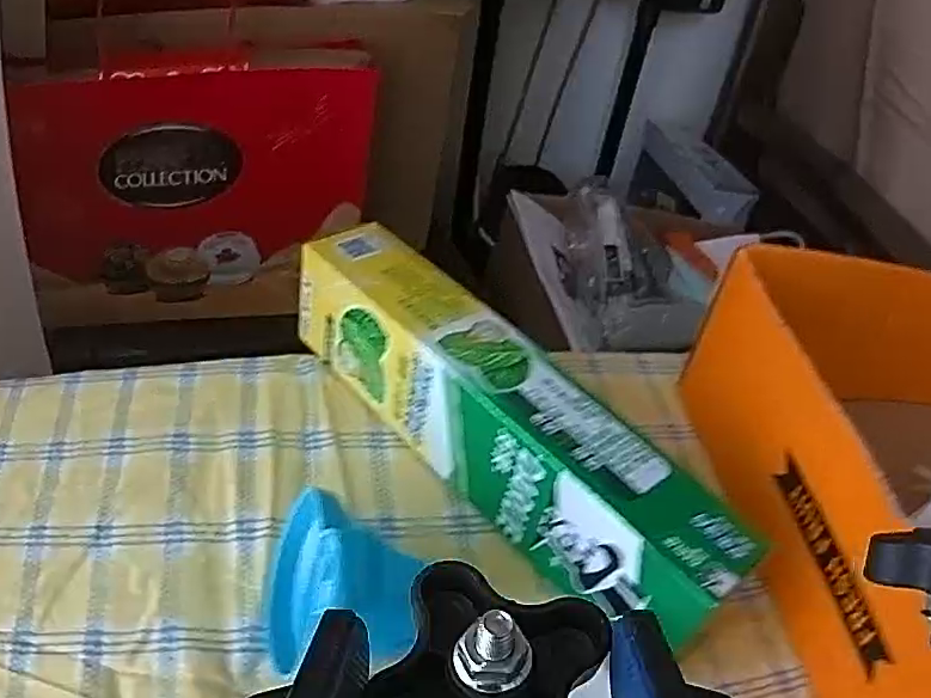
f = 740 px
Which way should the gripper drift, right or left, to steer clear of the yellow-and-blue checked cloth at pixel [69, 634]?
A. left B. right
B
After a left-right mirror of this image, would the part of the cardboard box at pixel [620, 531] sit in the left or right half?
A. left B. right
A
